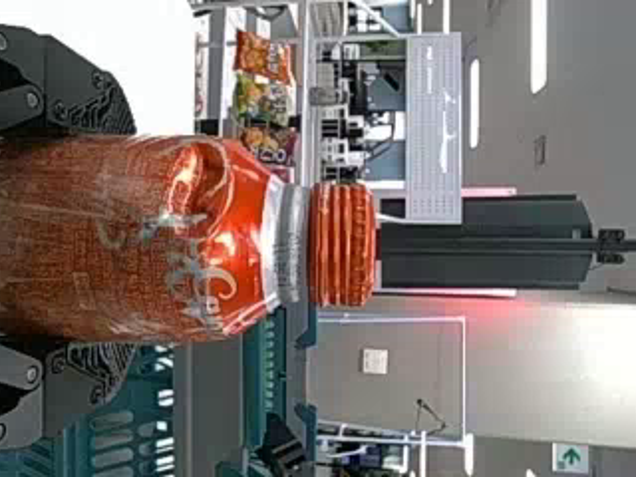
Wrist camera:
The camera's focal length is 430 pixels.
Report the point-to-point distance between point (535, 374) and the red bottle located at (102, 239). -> About 2.45 metres, straight-line.
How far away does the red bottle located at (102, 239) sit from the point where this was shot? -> 0.12 metres or so.
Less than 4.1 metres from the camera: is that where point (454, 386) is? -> yes
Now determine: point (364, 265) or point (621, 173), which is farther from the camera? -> point (621, 173)
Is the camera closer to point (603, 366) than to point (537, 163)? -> yes
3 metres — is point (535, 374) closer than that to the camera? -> yes
